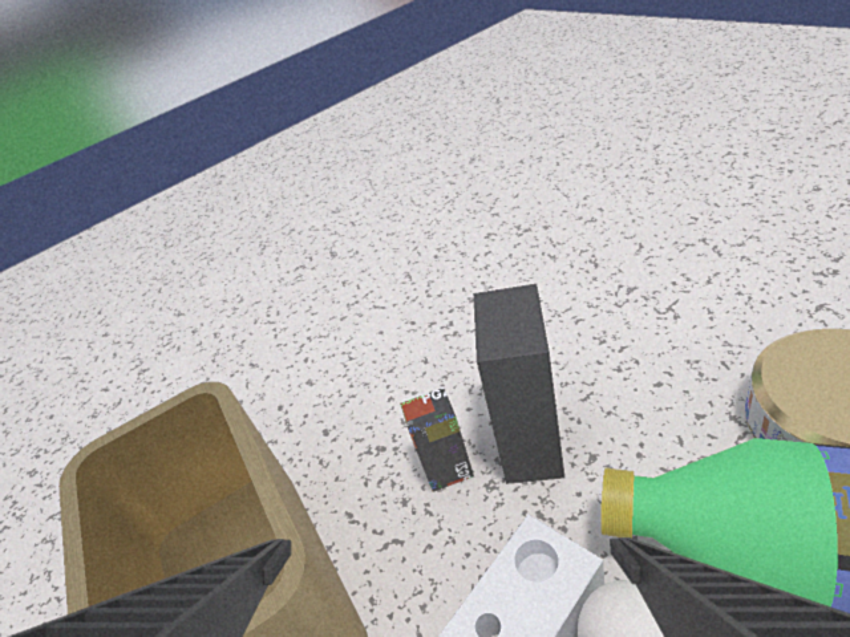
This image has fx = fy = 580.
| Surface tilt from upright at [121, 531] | 0 degrees |
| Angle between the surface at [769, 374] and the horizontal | 0 degrees |
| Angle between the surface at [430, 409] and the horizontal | 0 degrees |
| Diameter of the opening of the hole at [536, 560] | 2.0 centimetres |
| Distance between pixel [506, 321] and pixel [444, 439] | 7.5 centimetres |
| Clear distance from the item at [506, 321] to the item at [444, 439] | 1.8 centimetres |
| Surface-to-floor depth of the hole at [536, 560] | 1.4 centimetres |
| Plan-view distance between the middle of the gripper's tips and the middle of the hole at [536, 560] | 5.5 centimetres |
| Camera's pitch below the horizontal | 40 degrees |
